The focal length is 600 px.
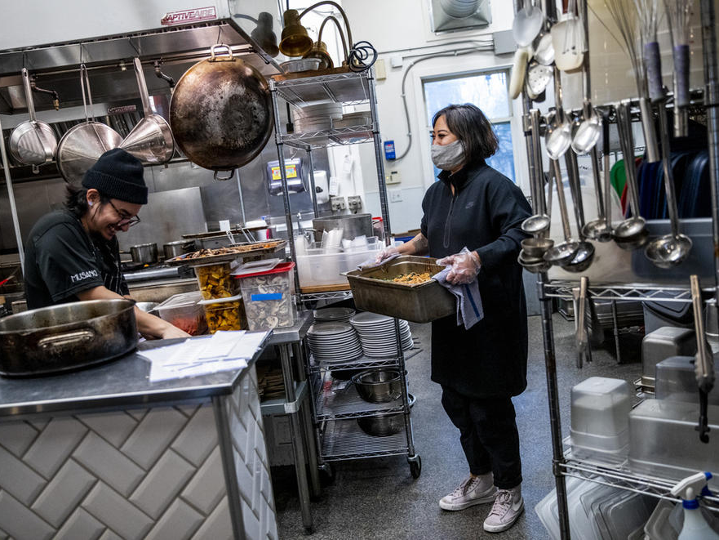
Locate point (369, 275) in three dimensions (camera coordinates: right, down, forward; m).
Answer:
(0.04, 0.02, 2.49)

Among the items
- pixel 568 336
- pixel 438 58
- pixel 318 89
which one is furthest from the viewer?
pixel 438 58

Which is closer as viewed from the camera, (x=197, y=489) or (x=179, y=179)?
(x=197, y=489)

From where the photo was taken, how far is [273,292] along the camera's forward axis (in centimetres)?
253

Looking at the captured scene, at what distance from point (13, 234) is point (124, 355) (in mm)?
4811

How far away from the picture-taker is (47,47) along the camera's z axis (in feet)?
10.5

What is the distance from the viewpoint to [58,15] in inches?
122

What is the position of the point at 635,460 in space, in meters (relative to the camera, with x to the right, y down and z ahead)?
(0.77, 0.53, 1.68)

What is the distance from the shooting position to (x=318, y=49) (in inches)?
112

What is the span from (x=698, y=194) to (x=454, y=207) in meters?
1.00

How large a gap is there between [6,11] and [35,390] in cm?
255

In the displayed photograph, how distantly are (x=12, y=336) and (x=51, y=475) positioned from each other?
354 millimetres

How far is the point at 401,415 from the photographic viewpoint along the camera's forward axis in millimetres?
3203

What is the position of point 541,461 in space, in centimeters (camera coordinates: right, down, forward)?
(90, 94, 296)

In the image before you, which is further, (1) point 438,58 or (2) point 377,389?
(1) point 438,58

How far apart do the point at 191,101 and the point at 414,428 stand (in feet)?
7.15

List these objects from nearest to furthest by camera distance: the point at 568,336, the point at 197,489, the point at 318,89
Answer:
the point at 197,489
the point at 318,89
the point at 568,336

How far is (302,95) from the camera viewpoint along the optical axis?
309cm

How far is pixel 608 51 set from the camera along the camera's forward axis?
1.56 metres

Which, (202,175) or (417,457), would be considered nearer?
(417,457)

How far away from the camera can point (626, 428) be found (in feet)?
5.81

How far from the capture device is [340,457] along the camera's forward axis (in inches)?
116

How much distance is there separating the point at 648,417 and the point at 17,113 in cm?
482
